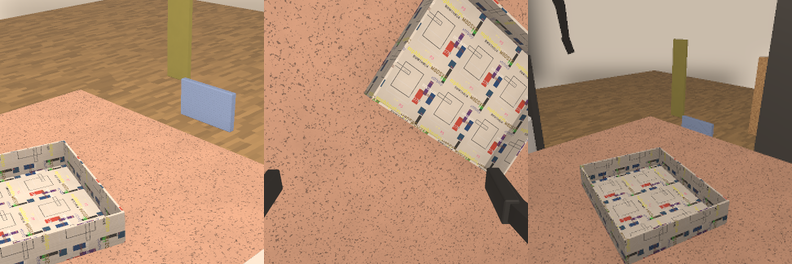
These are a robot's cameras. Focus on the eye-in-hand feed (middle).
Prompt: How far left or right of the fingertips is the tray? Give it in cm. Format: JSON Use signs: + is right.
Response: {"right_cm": 10.8}

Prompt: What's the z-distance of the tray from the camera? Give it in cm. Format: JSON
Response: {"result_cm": 41.3}

